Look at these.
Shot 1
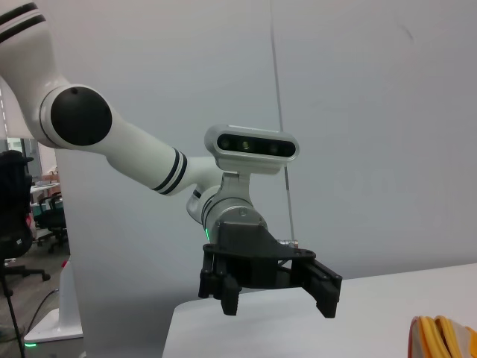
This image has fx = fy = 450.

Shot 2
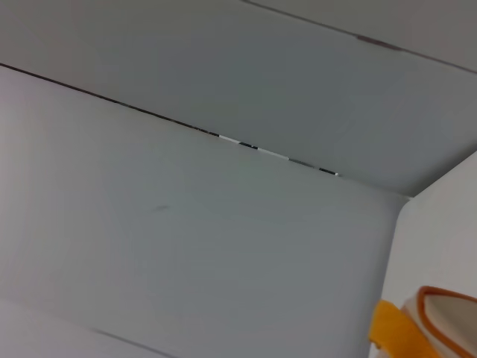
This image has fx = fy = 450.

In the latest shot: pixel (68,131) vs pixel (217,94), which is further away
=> Pixel (68,131).
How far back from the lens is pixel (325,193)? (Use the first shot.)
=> 0.861 m, roughly.
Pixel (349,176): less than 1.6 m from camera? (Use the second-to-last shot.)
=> yes
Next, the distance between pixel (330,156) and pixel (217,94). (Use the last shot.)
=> About 0.237 m.
